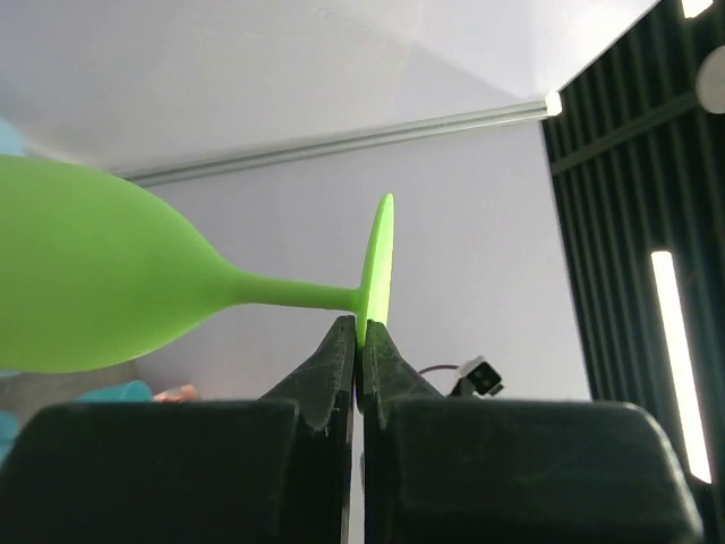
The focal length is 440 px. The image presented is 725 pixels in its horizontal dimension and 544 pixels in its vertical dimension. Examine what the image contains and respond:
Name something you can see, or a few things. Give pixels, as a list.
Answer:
- lime-green wine glass [113, 283]

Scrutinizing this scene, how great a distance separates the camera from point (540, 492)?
30 mm

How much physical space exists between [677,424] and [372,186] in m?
2.64

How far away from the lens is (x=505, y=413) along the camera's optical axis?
34 mm

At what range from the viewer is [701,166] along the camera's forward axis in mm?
2172

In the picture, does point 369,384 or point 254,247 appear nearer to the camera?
point 369,384

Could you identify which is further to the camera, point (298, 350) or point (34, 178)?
point (298, 350)

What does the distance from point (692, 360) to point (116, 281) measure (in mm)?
2973

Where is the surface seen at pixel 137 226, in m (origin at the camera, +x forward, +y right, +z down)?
(0.143, -0.073, -0.016)

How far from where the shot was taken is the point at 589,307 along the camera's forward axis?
325.8 centimetres

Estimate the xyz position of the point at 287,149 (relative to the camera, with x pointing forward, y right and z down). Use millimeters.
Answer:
(919, -156, -259)

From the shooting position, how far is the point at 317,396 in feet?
0.27

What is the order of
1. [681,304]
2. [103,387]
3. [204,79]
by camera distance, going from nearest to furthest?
1. [204,79]
2. [103,387]
3. [681,304]

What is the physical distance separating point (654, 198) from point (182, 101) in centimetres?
273.3

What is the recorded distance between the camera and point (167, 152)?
0.83m

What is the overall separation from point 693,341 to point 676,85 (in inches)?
52.65

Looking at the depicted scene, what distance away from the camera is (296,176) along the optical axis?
3.095 feet

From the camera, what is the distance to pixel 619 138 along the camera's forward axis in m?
2.63
